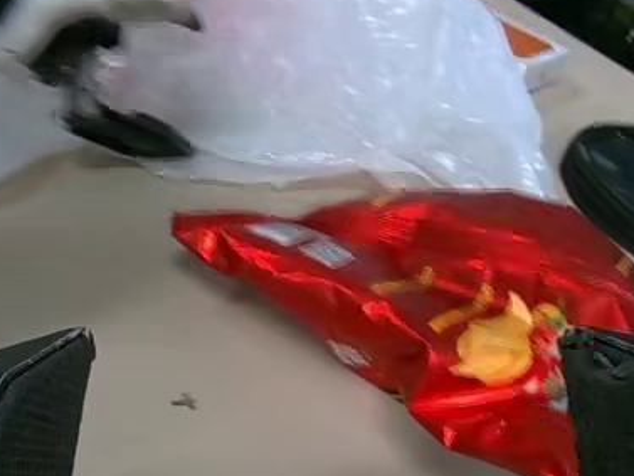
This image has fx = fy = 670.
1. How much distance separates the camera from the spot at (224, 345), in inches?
About 10.0 inches.
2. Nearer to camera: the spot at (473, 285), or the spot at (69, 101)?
I'd say the spot at (473, 285).
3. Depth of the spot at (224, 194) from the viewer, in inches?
Close to 13.0 inches.
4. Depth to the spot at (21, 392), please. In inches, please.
The depth is 2.8 inches.
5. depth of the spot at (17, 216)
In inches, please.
Somewhere near 10.9 inches.
